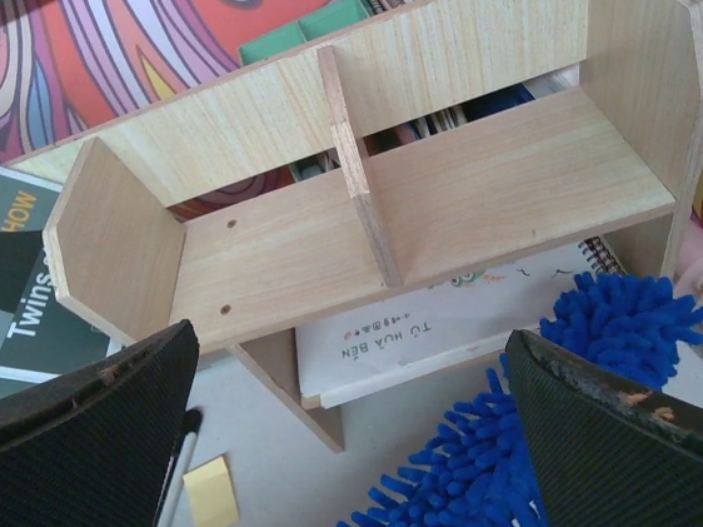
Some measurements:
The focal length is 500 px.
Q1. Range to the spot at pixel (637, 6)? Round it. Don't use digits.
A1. Twenty-nine centimetres

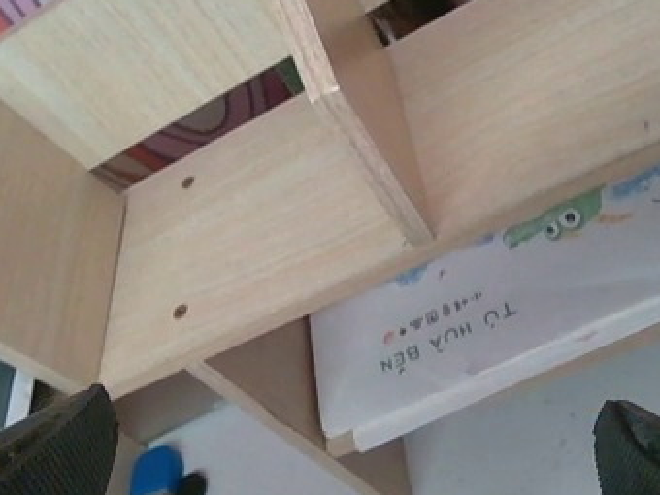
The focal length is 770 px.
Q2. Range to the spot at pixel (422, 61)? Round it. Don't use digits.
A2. Forty centimetres

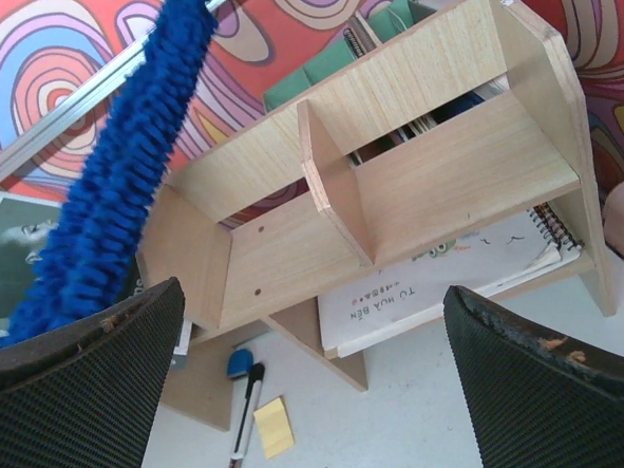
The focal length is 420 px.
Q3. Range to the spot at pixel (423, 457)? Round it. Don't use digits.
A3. Fifty centimetres

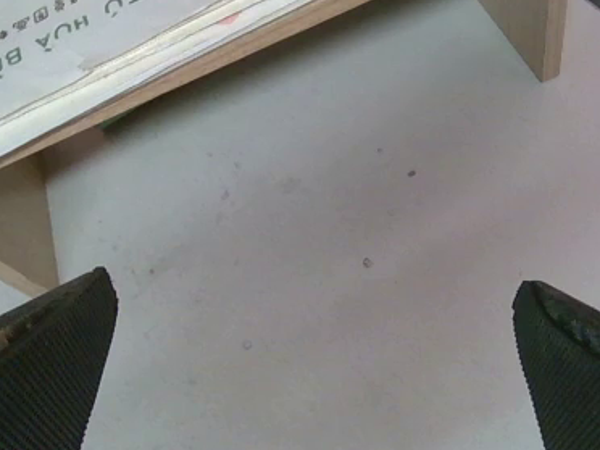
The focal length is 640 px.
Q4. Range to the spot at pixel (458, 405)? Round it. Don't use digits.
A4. Thirty centimetres

